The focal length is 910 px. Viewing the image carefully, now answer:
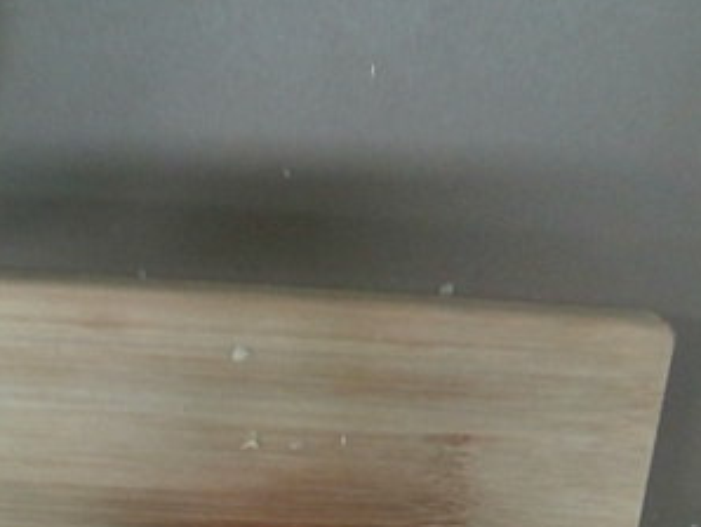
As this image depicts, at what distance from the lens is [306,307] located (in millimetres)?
239

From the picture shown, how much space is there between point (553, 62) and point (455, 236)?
0.165 feet

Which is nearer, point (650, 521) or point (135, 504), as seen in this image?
point (135, 504)

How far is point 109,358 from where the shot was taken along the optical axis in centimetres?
23.8

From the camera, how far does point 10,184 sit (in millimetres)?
241

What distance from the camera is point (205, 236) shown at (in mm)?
247

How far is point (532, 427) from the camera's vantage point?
0.816 feet

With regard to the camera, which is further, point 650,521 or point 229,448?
point 650,521

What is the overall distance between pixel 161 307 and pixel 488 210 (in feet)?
0.30

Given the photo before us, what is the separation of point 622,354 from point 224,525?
4.66 inches

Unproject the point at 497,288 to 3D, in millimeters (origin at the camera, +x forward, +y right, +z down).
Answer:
(254, 40, 7)

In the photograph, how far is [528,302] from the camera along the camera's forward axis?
0.838 feet

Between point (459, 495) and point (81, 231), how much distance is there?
0.13 m

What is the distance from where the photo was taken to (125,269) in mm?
247

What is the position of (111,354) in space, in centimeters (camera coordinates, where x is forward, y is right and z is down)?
(23.8, -6.4, 2.4)

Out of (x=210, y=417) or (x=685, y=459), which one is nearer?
(x=210, y=417)

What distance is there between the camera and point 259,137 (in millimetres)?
243

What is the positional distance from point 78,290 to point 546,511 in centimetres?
14.2

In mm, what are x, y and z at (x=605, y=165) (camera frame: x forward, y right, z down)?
(249, 67, -25)

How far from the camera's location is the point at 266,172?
0.802 feet

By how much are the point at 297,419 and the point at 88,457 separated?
0.06 metres
